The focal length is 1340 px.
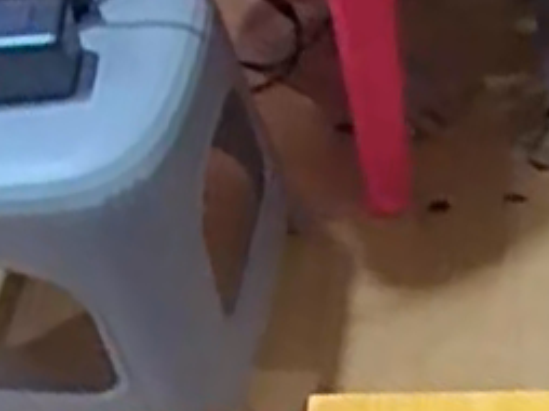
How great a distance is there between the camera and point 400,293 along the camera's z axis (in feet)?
3.828

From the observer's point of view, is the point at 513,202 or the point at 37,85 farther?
the point at 513,202

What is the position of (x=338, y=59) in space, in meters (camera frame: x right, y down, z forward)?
(0.053, -0.121, 1.112)

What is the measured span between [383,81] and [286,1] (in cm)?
13.6

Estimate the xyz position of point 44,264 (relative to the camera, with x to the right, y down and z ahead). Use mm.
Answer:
(-145, 37, 873)

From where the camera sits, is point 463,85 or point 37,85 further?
point 463,85

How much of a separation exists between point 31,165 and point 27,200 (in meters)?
0.025

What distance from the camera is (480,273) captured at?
1186mm

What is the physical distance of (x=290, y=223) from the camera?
116.0 cm

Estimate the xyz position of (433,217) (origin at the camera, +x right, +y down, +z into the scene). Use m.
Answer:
(0.142, 0.011, 1.197)

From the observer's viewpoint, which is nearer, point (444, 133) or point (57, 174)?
point (57, 174)

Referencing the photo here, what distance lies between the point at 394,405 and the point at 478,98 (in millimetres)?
823

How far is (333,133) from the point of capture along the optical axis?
1.220m

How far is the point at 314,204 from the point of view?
1.169 m

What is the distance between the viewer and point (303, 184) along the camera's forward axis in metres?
1.171

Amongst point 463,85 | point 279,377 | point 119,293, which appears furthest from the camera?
point 463,85

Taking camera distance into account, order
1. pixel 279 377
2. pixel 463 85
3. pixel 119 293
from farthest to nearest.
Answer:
pixel 463 85
pixel 279 377
pixel 119 293

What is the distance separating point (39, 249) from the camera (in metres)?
0.869

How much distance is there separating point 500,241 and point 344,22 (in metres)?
0.256

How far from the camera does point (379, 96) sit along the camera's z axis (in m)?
1.161

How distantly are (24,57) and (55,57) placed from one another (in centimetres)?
1.9

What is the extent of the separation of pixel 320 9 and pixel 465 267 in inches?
10.72

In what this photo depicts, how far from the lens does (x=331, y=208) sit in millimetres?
1177
